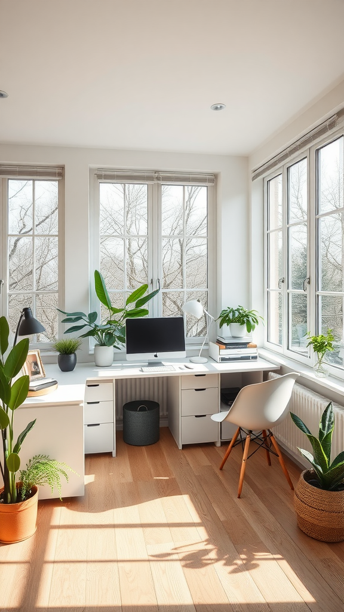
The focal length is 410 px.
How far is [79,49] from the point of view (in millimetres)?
2227

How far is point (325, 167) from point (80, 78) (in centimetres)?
177

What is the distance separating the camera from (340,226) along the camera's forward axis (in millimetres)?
2746

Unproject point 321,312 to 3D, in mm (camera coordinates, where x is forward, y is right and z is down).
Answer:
(3031, 1107, 51)

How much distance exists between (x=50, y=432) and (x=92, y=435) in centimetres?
76

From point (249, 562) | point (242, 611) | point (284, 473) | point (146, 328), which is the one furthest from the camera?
point (146, 328)

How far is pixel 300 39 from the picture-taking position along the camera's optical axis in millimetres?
2135

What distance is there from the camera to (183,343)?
3.71 m

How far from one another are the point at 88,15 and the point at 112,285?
7.84ft

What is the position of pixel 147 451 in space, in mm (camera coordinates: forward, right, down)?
(3492, -206, 1240)

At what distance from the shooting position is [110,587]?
6.23 ft

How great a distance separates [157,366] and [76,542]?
1.61 m

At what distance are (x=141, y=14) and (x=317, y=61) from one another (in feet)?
3.50

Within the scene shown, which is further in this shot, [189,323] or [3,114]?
[189,323]

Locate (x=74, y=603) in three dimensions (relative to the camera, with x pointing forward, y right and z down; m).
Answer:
(1.79, -0.43, 1.30)

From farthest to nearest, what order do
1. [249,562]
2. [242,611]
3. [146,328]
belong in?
[146,328] → [249,562] → [242,611]

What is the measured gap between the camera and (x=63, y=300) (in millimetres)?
3895

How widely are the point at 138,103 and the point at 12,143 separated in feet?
4.68

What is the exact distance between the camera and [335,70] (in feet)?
8.02

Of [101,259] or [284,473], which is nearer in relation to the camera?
[284,473]

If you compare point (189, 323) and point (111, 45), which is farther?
point (189, 323)

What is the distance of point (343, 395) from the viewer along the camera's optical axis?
2.54 m

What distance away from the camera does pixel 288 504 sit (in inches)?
103
